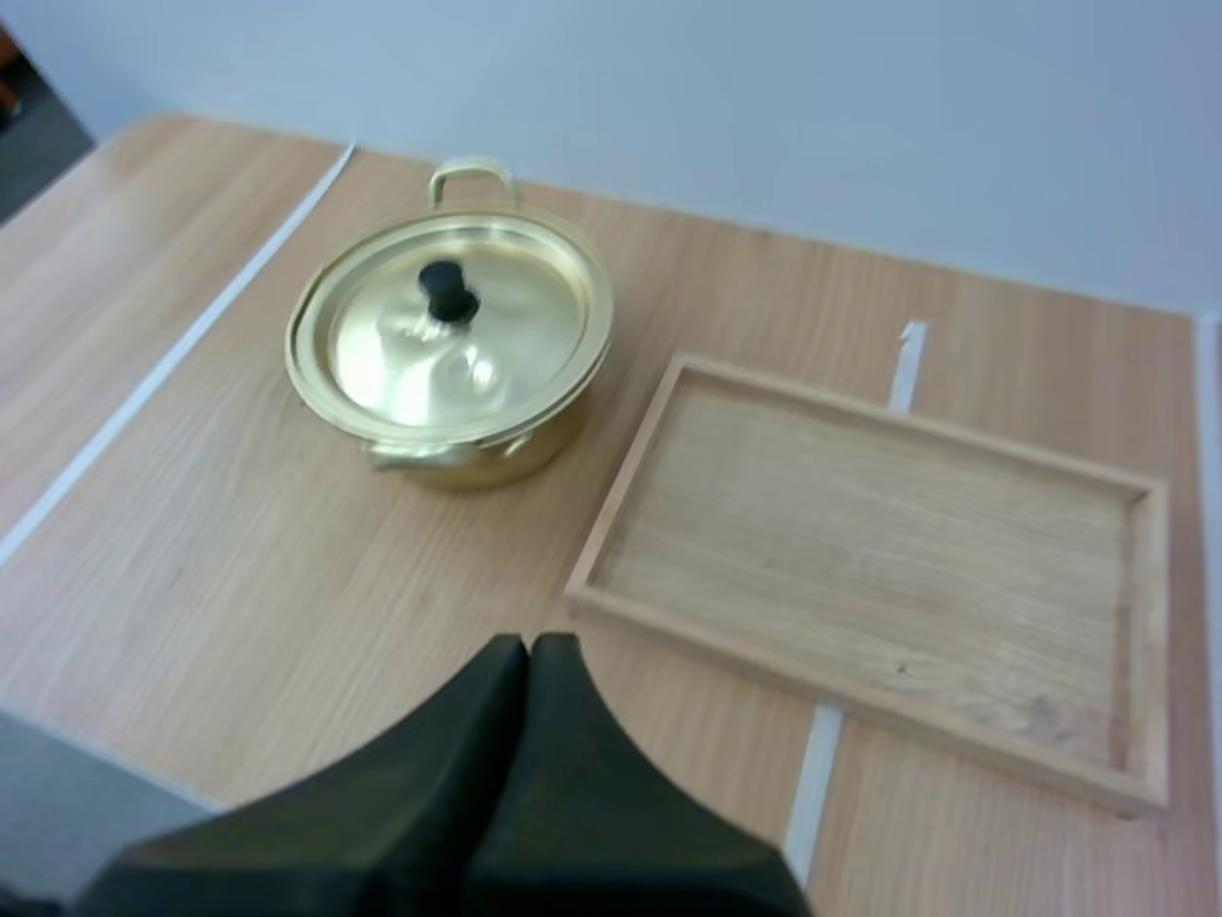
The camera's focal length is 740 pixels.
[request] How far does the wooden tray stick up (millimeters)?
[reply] 17 mm
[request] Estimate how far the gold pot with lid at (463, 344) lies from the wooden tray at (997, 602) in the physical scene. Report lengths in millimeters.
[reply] 284 mm
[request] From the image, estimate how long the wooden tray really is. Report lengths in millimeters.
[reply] 257 mm
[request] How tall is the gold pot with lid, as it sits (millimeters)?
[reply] 89 mm
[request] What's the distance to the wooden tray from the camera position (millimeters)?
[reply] 346 mm
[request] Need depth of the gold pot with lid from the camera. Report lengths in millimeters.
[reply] 363 mm
